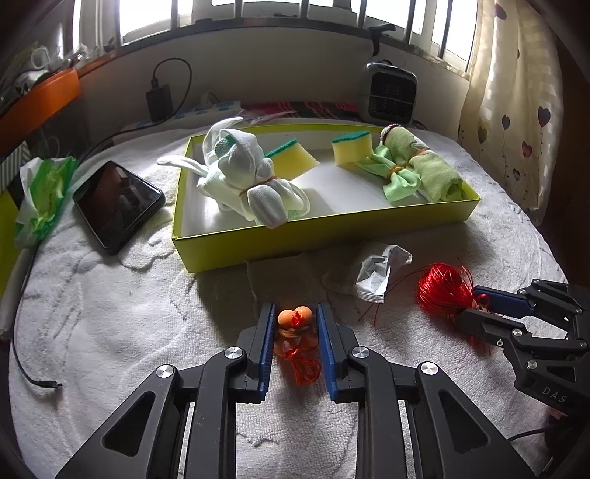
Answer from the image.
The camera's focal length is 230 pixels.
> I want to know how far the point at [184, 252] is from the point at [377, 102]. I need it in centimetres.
41.7
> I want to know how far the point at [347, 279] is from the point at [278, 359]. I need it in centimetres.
6.9
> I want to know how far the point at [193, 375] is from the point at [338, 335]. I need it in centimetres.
6.1
